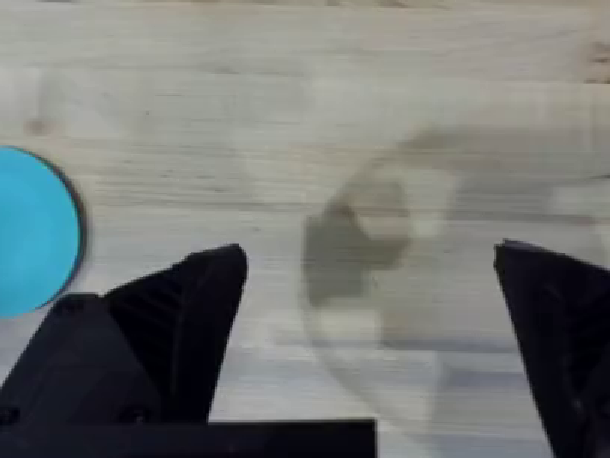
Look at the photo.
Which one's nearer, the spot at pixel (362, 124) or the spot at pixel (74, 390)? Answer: The spot at pixel (74, 390).
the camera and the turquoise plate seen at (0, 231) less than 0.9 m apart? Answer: Yes.
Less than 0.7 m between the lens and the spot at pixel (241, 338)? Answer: Yes.
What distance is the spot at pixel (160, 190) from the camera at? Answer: 0.383 m.
